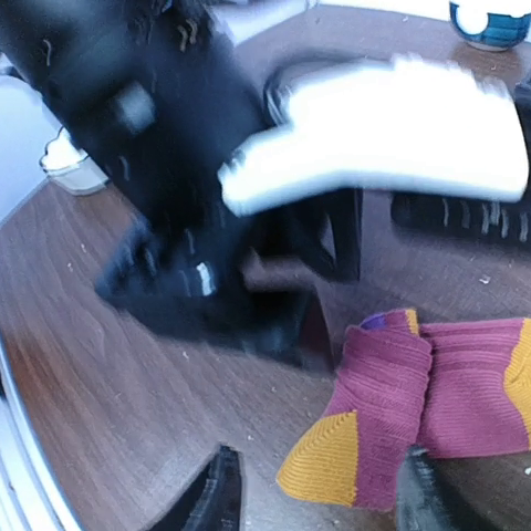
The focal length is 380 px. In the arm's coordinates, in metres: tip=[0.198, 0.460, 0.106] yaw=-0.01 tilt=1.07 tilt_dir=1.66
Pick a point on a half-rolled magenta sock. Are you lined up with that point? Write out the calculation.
Half-rolled magenta sock: pixel (345, 461)
Spot straight below the gripper: (344, 478)
Gap right in the image ~ 0.000 m
Gap up in the image ~ 0.008 m
Image right, in the arm's axes = (cos(yaw), sin(yaw)) = (cos(-0.01), sin(-0.01)) = (1.000, -0.010)
Image up, in the arm's axes = (-sin(yaw), cos(yaw)) = (0.010, 1.000)
Move = gap right * image right + gap up * image up = 0.000 * (1.000, -0.010) + 0.008 * (0.010, 1.000) = (0.000, 0.008) m
New position = tip + move = (0.198, 0.460) + (0.000, 0.008) = (0.198, 0.468) m
Length of the move = sqrt(0.000**2 + 0.008**2) = 0.008 m
Lined up (within 0.02 m)? 0.008 < 0.02, so yes
